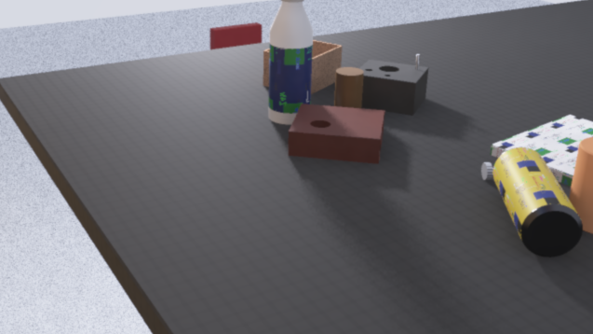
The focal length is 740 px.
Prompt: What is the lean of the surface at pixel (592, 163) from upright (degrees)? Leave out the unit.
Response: 0

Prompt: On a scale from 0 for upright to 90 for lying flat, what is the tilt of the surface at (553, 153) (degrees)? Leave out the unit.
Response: 90

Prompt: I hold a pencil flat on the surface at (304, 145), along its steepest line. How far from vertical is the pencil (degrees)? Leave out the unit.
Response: 0

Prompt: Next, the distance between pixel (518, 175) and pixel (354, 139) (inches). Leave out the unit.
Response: 7.7

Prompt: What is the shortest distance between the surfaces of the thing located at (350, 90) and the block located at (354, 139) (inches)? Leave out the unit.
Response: 1.7

